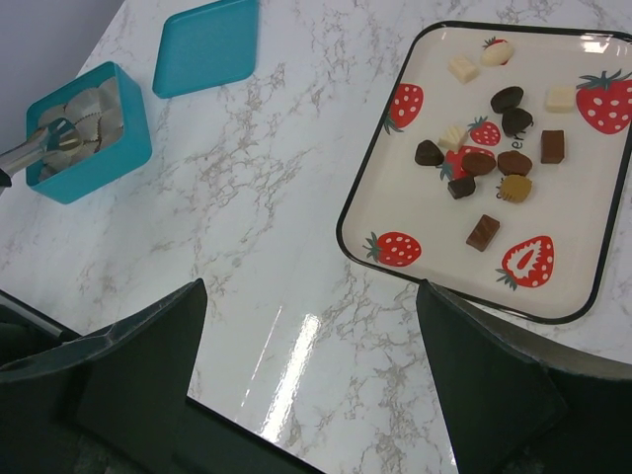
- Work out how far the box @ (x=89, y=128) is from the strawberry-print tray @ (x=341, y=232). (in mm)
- Straight line: 467 mm.
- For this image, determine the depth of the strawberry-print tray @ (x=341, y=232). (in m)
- Looks like 0.450 m.
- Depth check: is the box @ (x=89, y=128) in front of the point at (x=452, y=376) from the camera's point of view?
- no
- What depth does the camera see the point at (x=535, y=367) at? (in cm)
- 7.0 cm.
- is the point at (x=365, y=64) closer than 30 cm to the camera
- no
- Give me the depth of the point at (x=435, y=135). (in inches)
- Close to 18.6 in.
